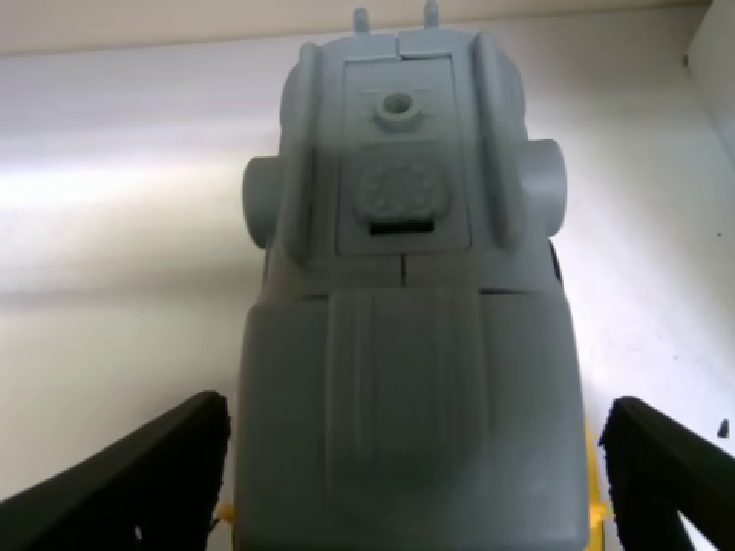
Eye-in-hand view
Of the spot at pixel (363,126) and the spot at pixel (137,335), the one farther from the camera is the spot at pixel (137,335).
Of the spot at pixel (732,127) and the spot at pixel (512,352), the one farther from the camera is the spot at pixel (732,127).
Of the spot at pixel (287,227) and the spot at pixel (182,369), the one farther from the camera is the spot at pixel (182,369).
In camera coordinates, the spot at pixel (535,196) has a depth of 0.076 m.
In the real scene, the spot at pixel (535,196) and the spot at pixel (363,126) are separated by 0.030 m, point to point.
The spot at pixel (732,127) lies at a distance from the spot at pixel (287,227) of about 0.143 m.
